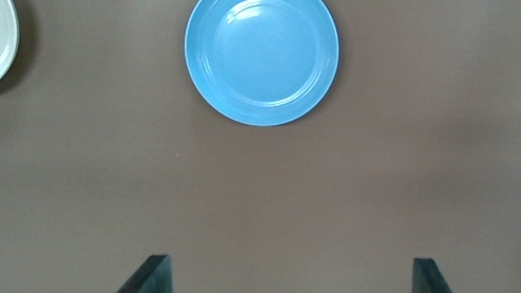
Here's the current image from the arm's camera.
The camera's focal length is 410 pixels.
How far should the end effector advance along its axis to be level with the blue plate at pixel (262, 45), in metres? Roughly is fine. 0.40 metres.
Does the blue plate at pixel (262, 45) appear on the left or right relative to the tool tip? Left.
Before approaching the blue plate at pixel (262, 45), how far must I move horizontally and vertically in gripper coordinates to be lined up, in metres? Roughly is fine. Left 0.07 metres, then up 0.11 metres.
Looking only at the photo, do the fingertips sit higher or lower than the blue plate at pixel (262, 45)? Lower.
